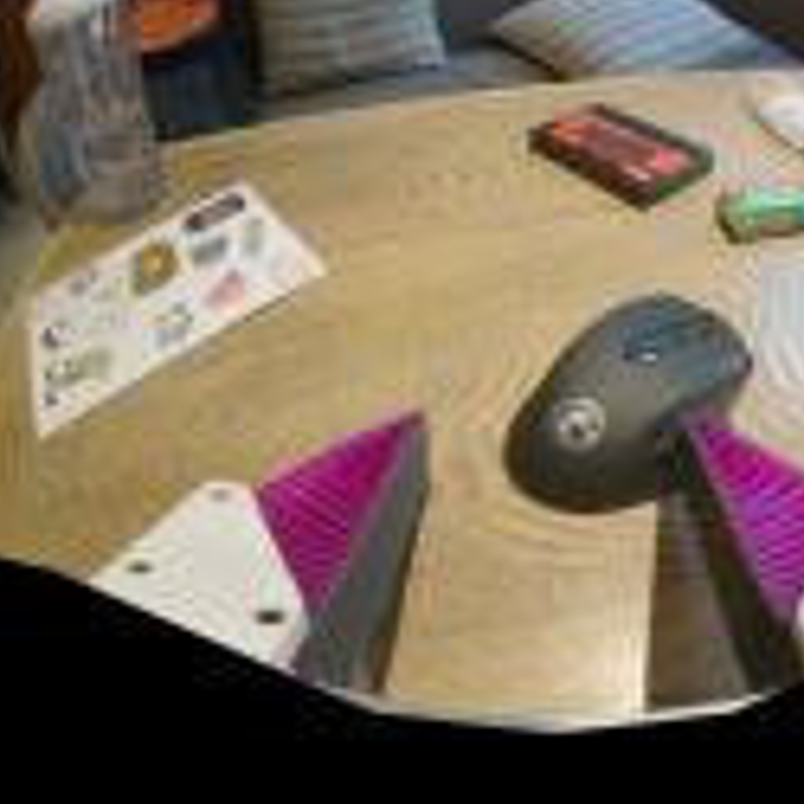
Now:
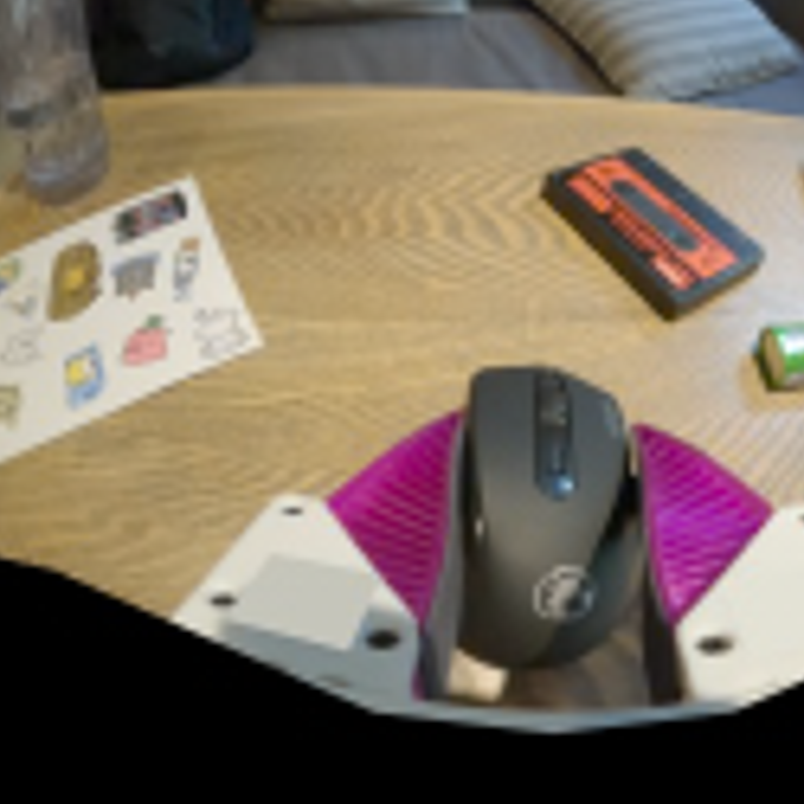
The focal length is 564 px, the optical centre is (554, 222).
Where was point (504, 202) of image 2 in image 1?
[501, 157]
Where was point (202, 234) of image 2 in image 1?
[263, 215]
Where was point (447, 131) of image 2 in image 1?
[447, 122]
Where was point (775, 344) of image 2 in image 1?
[730, 206]
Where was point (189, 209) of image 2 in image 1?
[247, 202]
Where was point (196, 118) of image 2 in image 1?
[236, 148]
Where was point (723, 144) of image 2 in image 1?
[675, 96]
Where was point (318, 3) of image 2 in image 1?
[309, 72]
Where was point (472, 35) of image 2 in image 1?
[454, 77]
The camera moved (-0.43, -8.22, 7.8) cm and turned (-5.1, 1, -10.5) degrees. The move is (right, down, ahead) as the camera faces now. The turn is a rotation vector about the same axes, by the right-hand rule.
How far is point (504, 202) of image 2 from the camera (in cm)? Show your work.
Same point in image 1: (501, 157)
Lens distortion: small
Corrected for the turn = (501, 157) rotated by (5.1, -1, 10.5) degrees = (508, 96)
Disparity in y = 96 - 202 = -106 px
Pixels from centre = 96 - 222 = -126 px
Depth = (focal length · move down - pixels from centre · move ahead) / disparity = (564 · (-8.22) - (-126) · 7.8) / (-106) = (-4636.08 - (-982.8)) / (-106) = -3653.28 / (-106) = 34.5 cm
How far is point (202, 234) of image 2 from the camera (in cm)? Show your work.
Same point in image 1: (263, 215)
Lens distortion: too large to triangulate
Estimated depth ≈ 28.1 cm
